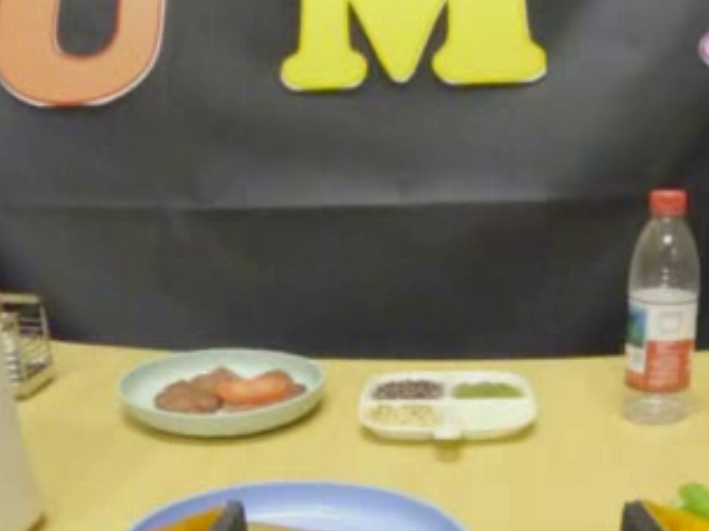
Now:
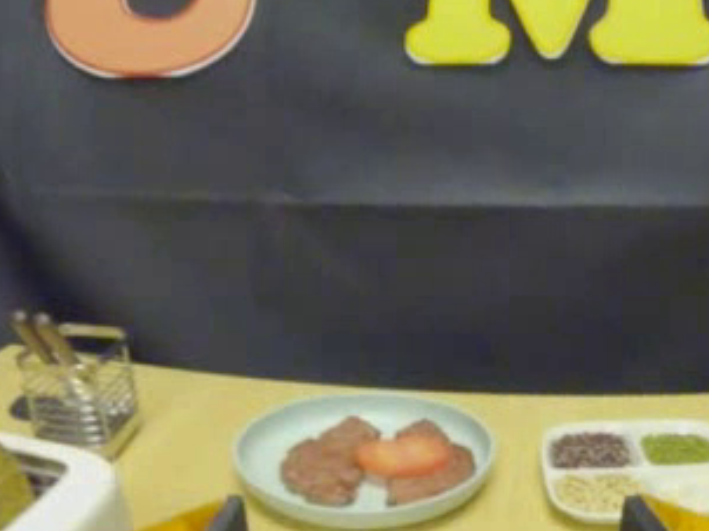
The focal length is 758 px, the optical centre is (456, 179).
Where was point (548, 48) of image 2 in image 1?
[398, 73]
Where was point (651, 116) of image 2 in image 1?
[488, 126]
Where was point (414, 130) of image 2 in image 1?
[289, 145]
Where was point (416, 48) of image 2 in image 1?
[290, 77]
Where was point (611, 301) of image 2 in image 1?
[457, 286]
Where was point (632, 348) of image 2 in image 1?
[479, 327]
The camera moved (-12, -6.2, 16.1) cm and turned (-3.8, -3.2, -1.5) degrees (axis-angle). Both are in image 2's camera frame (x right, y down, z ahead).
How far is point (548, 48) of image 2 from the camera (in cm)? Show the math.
Match in image 1: (398, 73)
Lens distortion: too large to triangulate
Estimated depth ≈ 81.7 cm
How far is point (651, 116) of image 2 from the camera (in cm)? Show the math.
Match in image 1: (488, 126)
Lens distortion: too large to triangulate
Estimated depth ≈ 81.2 cm
